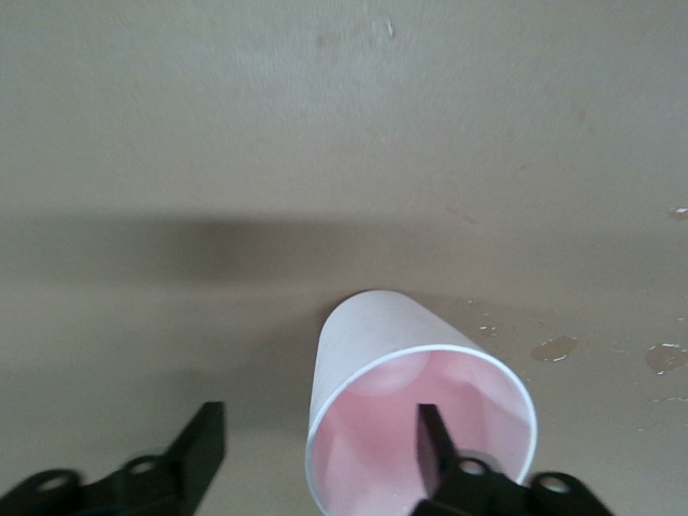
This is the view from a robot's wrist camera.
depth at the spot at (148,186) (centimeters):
17
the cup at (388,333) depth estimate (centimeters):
15
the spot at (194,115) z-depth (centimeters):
17
